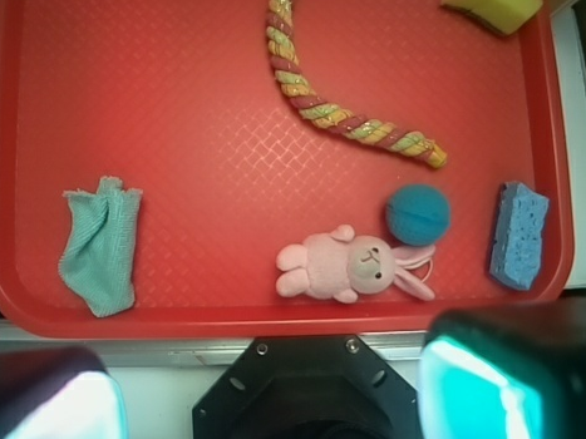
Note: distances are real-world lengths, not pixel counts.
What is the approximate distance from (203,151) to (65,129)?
0.338 feet

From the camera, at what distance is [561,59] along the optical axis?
31.8 cm

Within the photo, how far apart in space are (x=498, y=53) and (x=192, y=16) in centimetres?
23.4

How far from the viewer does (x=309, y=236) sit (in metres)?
0.290

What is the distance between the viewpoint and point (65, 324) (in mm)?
259

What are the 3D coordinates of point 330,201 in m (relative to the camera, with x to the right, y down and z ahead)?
(0.027, -0.013, 0.297)

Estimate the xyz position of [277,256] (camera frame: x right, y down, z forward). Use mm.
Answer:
(-10, 26, 291)

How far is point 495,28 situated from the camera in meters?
0.314

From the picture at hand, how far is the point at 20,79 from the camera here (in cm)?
29.2

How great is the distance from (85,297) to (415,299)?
8.86 inches

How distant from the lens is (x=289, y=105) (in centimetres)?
30.2

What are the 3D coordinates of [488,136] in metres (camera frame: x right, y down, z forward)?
(0.145, -0.062, 0.309)

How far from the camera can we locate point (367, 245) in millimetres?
268

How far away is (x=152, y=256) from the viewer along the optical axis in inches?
11.25

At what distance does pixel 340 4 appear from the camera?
0.311 metres

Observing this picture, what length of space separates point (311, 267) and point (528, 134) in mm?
195

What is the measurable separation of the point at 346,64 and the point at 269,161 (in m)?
0.093

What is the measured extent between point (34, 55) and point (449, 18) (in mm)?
317
